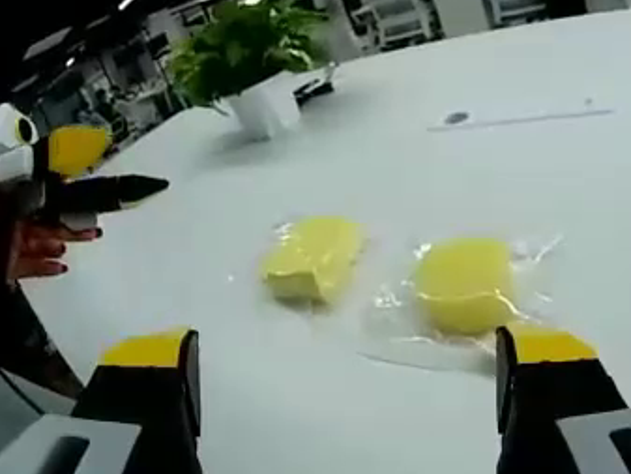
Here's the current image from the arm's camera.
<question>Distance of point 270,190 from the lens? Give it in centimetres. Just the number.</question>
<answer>65</answer>
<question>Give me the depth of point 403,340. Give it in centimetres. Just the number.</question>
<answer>31</answer>
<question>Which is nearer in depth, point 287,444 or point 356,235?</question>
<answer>point 287,444</answer>
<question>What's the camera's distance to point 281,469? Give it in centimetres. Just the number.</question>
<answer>25</answer>
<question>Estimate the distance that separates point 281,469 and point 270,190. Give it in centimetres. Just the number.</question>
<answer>47</answer>
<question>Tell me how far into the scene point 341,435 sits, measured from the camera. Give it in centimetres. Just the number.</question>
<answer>26</answer>
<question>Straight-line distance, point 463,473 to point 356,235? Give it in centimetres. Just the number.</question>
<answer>25</answer>
